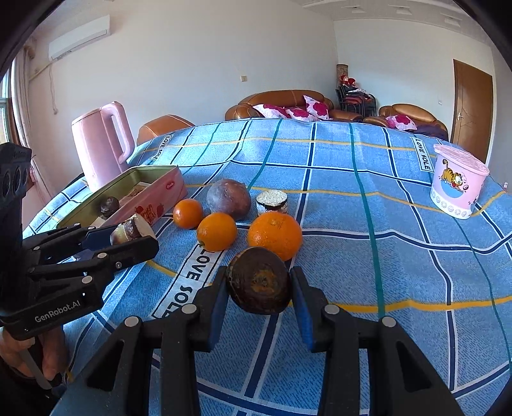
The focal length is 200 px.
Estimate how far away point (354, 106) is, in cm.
292.2
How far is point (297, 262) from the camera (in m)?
0.163
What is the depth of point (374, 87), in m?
2.759
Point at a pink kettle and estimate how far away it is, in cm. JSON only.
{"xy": [104, 153], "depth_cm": 36.8}
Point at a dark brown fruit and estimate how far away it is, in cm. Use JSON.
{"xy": [258, 280], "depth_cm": 10.1}
